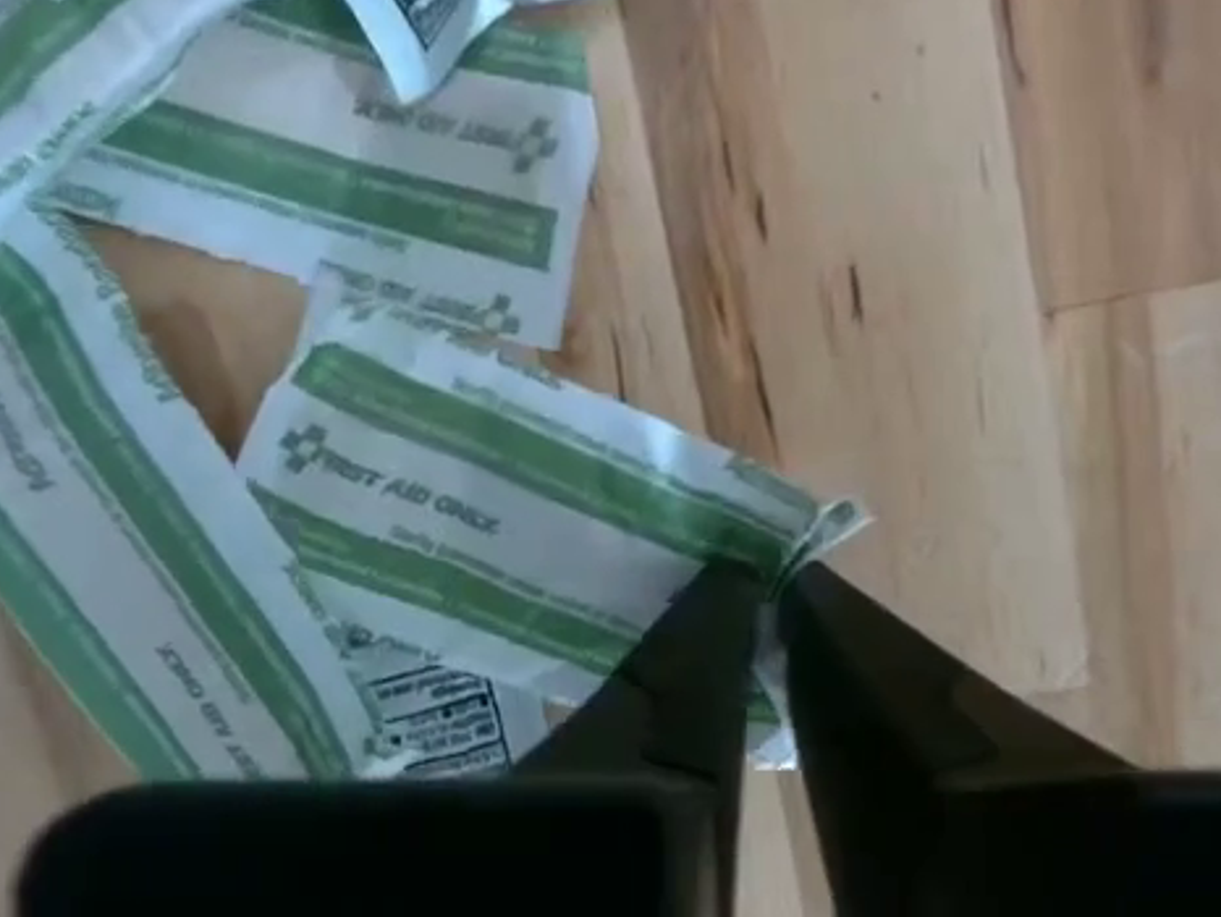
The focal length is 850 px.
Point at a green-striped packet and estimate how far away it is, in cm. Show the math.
Location: (85, 488)
Opposite edges: (3, 603), (219, 451)
Apparent span = sqrt((219 - 3)^2 + (603 - 451)^2) = 264 px
Real span ≈ 2.7 cm
Distance from the camera = focal length * real span / apparent span = 850 * 2.7 / 264 = 8.7 cm
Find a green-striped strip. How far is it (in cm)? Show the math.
Location: (394, 200)
Opposite edges: (124, 124), (551, 242)
Apparent span = sqrt((551 - 124)^2 + (242 - 124)^2) = 443 px
Real span ≈ 4.1 cm
Distance from the camera = focal length * real span / apparent span = 850 * 4.1 / 443 = 7.9 cm
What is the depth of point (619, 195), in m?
0.082
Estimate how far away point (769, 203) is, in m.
0.082
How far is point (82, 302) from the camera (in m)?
0.081
